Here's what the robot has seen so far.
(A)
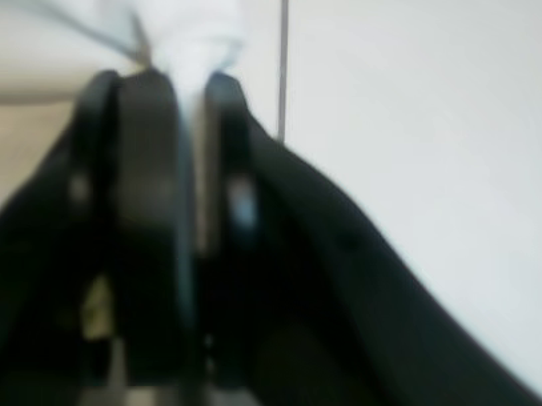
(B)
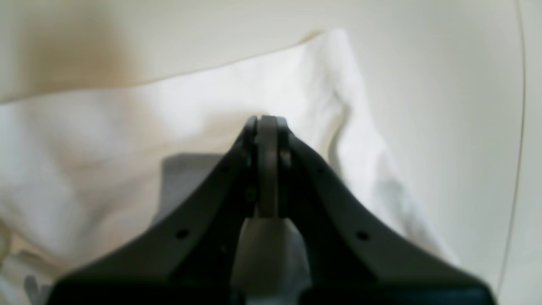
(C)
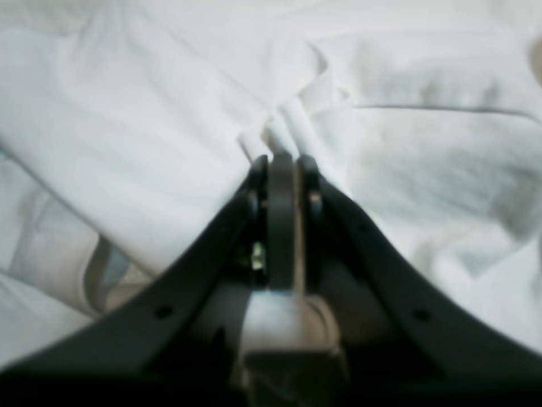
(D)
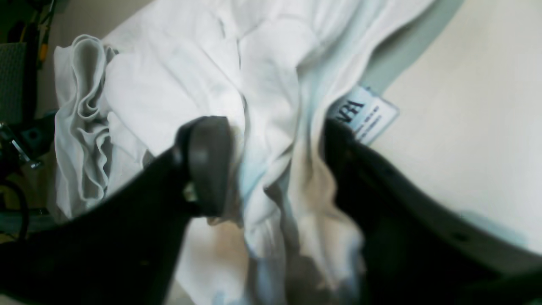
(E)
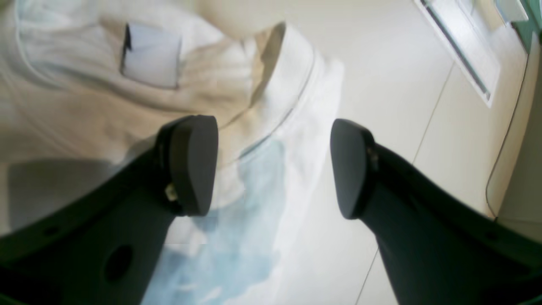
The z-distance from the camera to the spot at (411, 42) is 32.1 centimeters.
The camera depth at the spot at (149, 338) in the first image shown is 9.6 centimeters.
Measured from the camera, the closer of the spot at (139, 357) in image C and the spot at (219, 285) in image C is the spot at (139, 357) in image C.
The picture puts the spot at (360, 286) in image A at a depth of 7.8 centimeters.
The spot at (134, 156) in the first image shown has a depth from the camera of 9.4 centimeters.
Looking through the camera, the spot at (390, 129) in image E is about 29.8 centimeters away.
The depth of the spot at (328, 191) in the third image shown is 9.8 centimeters.
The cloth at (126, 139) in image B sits 11.9 centimeters from the camera.
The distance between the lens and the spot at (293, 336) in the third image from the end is 9.6 centimeters.
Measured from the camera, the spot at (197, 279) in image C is 6.8 centimeters away.
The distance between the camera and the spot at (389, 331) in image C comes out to 5.7 centimeters.
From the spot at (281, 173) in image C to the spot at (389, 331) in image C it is 6.1 centimeters.
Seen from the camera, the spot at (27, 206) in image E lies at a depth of 14.6 centimeters.
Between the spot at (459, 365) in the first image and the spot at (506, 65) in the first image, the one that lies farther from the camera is the spot at (506, 65) in the first image.
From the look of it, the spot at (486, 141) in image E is 39.7 centimeters from the camera.
